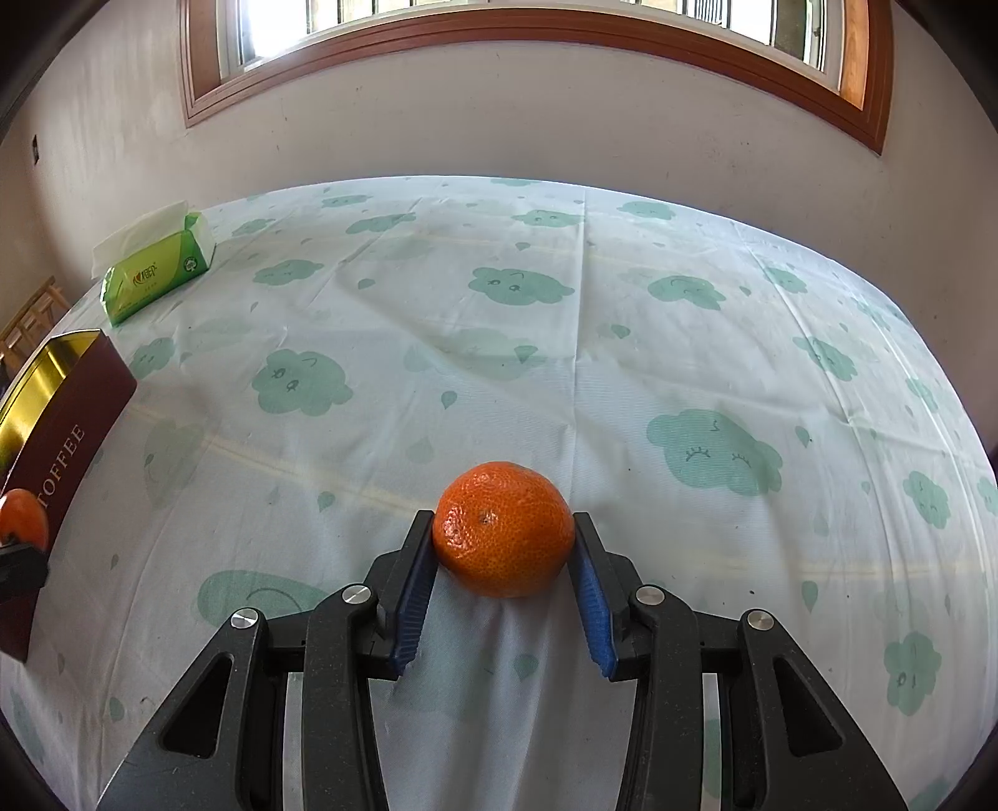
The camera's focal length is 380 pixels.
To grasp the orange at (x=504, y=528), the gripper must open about four centimetres.
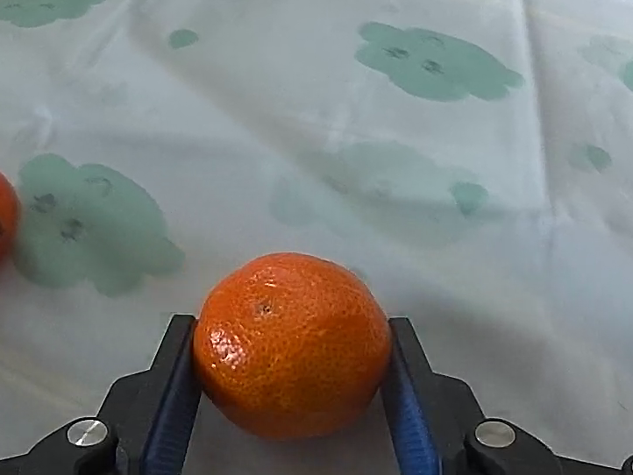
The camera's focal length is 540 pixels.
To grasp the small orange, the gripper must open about four centimetres.
